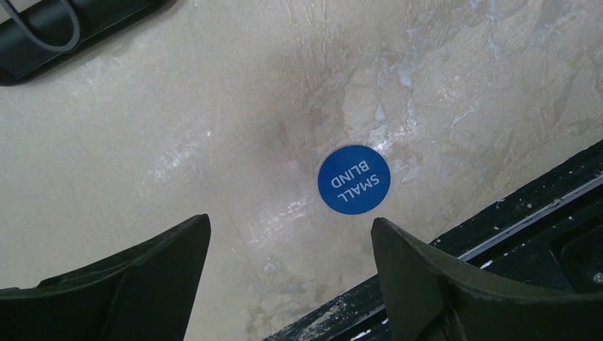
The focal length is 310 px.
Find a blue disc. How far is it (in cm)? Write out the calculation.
Position in the image: (355, 177)
Opposite edges: (318, 180), (390, 180)
Size in pixels = 390 - 318 = 72 px
Physical size ≈ 4.9 cm
Distance = focal length × physical size / size in pixels = 310 × 4.9 / 72 = 21.1 cm
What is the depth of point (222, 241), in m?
0.22
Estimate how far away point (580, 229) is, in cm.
22.2
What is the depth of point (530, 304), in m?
0.05
